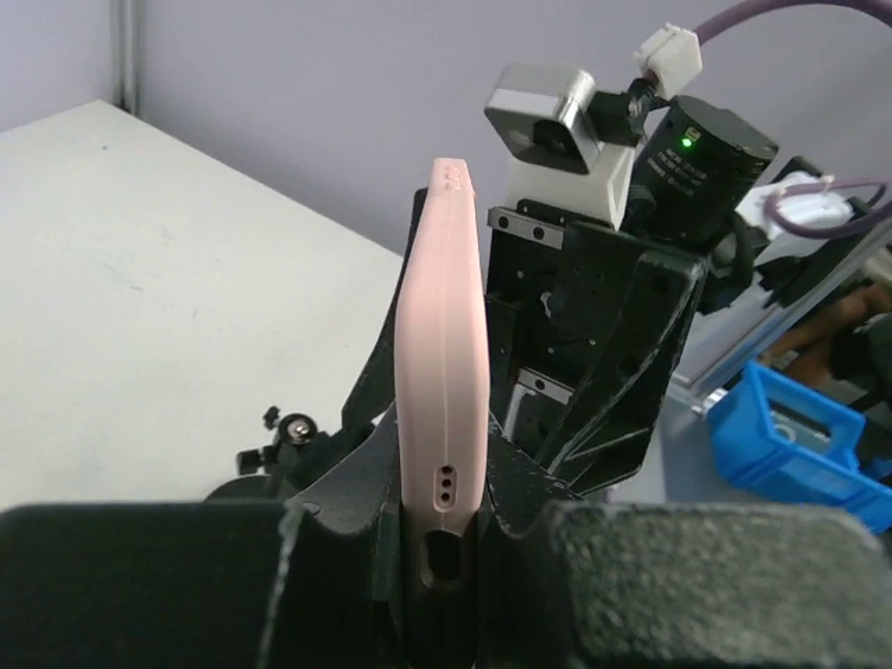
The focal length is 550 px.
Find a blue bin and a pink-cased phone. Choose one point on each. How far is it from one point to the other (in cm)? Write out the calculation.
Blue bin: at (806, 466), depth: about 71.6 cm
Pink-cased phone: at (441, 351), depth: about 7.7 cm
Gap across the image: about 50.1 cm
Depth gap = 71.6 - 7.7 = 63.9 cm
Distance = sqrt(gap across the image^2 + depth gap^2) = sqrt(50.1^2 + 63.9^2) = 81.2 cm
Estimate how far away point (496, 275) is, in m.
0.286
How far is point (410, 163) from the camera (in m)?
0.796
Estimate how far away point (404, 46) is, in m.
0.704
